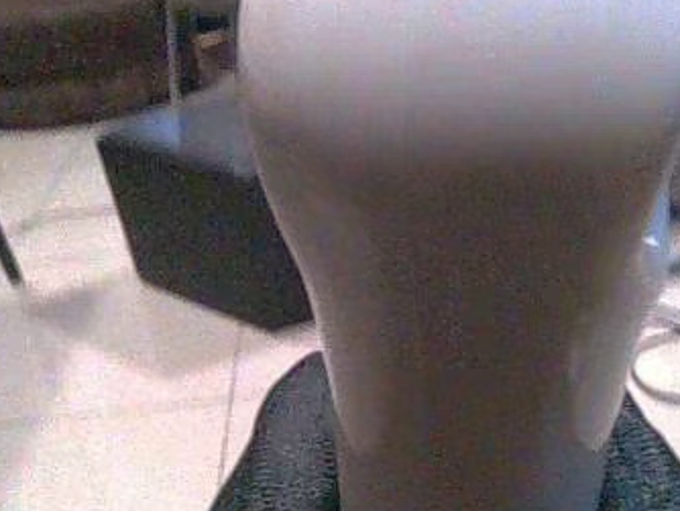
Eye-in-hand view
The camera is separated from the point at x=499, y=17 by 5.4 centimetres.
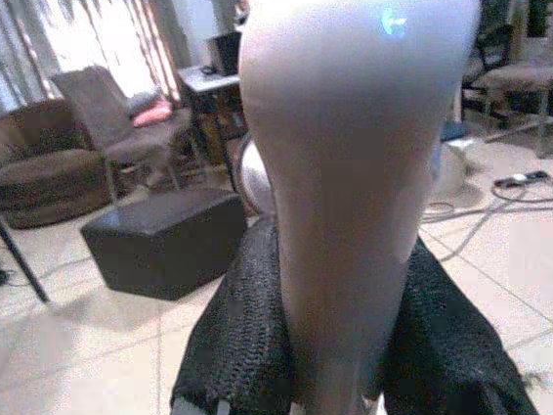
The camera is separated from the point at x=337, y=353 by 6.1 centimetres.
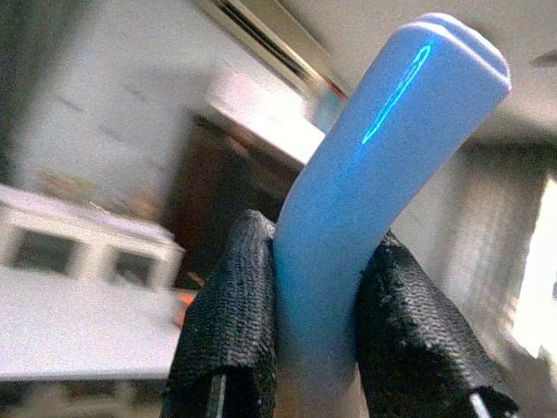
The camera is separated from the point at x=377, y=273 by 7.1 centimetres.
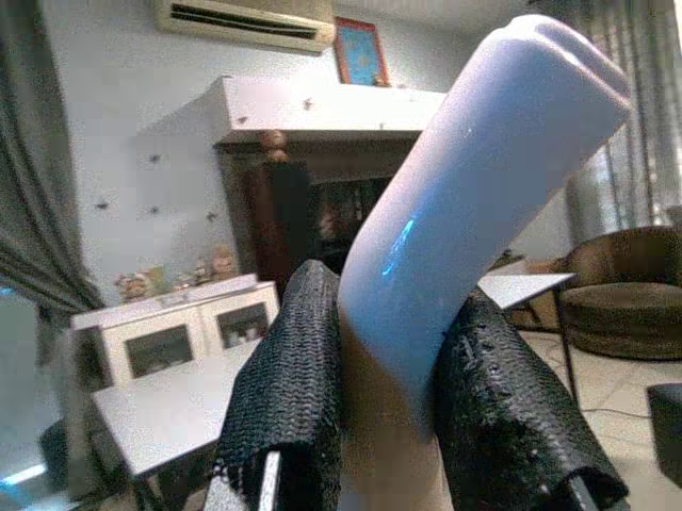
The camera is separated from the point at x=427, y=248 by 6.8 centimetres.
